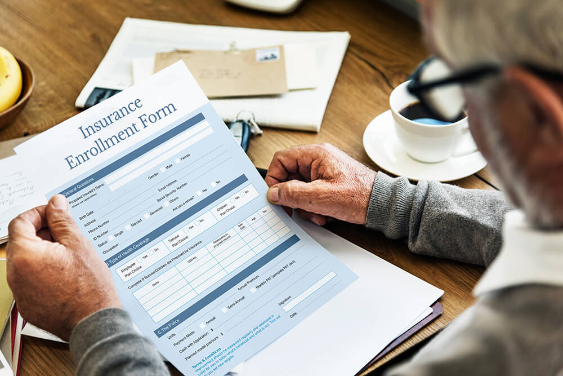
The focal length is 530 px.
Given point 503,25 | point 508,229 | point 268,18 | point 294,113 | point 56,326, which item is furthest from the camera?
point 268,18

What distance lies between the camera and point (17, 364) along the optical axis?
750 mm

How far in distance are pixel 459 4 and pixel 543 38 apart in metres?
0.07

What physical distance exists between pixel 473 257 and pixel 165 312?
0.47m

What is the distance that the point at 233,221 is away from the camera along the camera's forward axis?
83 cm

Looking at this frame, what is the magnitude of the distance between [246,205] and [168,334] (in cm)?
23

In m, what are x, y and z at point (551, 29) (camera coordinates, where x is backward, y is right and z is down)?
(-0.40, 0.21, -0.12)

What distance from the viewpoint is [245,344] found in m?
0.74

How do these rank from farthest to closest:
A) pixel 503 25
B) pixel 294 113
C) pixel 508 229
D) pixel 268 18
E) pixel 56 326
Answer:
pixel 268 18, pixel 294 113, pixel 56 326, pixel 508 229, pixel 503 25

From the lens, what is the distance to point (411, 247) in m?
0.83

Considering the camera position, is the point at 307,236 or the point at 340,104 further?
the point at 340,104

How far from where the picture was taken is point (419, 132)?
0.88m

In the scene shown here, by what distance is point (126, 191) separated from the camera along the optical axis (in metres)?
0.81

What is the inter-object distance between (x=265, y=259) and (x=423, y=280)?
0.80 ft

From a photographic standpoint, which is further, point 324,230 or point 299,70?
point 299,70

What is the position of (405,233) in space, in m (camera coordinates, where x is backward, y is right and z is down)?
(-0.85, 0.20, 0.07)

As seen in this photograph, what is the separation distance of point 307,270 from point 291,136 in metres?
0.33

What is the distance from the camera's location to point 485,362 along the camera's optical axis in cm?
48

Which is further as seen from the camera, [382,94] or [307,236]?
[382,94]

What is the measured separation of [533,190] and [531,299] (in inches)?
4.2

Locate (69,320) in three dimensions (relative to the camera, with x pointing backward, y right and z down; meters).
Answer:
(-0.71, -0.28, 0.18)

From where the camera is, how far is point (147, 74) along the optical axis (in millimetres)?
1152

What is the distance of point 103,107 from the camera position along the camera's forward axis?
0.84 meters
